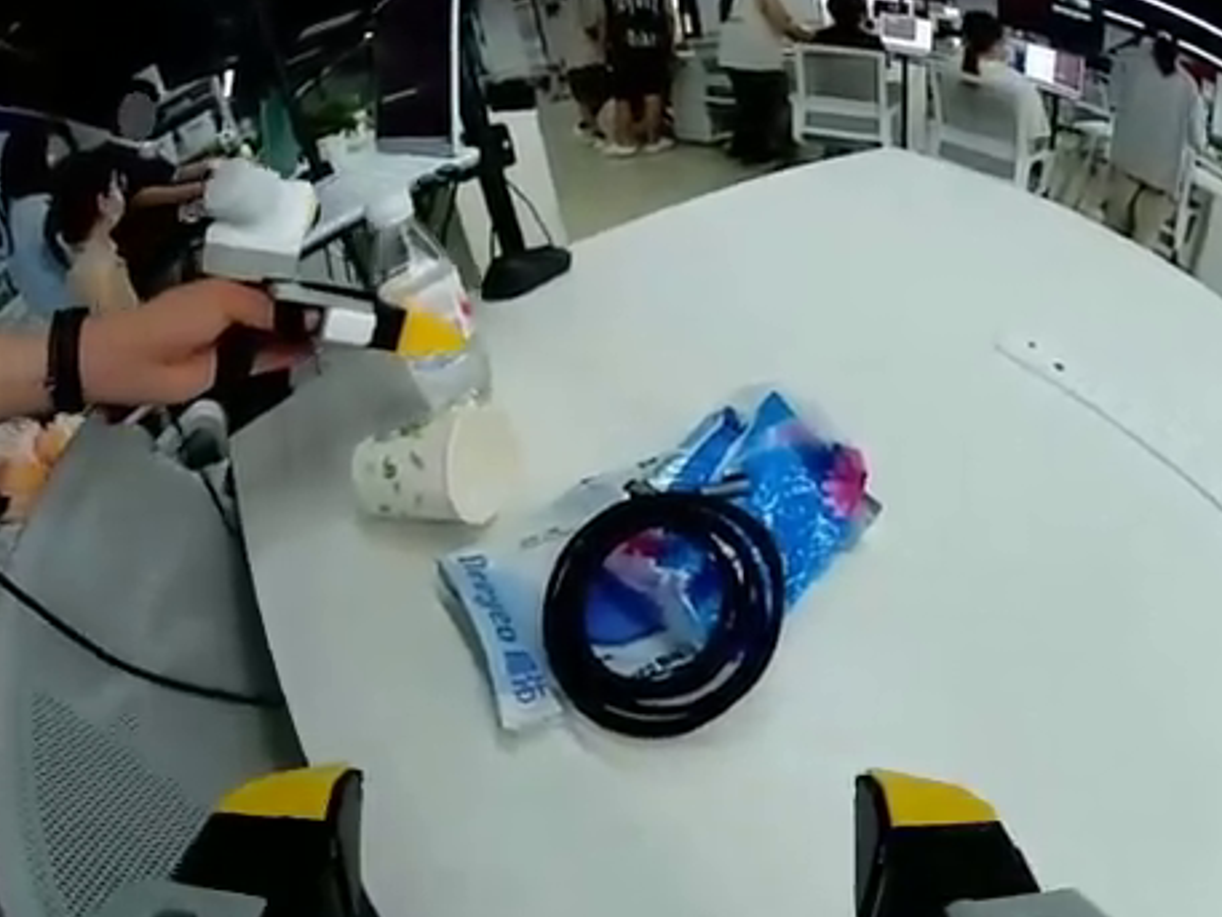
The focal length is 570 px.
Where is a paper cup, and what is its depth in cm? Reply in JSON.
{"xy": [445, 466], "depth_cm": 30.2}
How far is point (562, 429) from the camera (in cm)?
39.0
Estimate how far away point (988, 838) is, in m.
0.065
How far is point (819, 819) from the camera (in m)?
0.198
